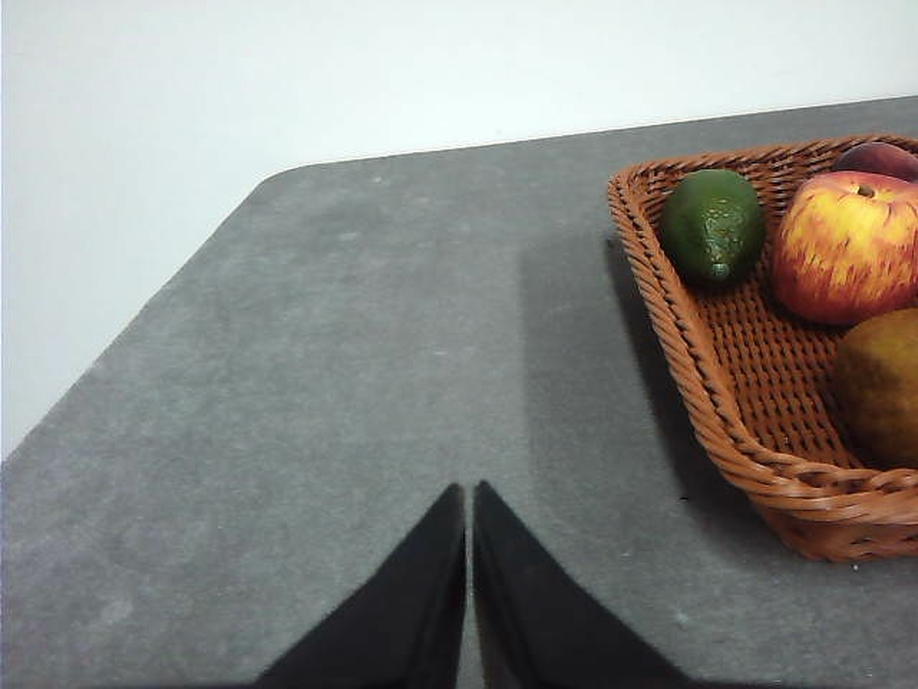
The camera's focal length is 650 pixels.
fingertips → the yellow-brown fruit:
19 cm.
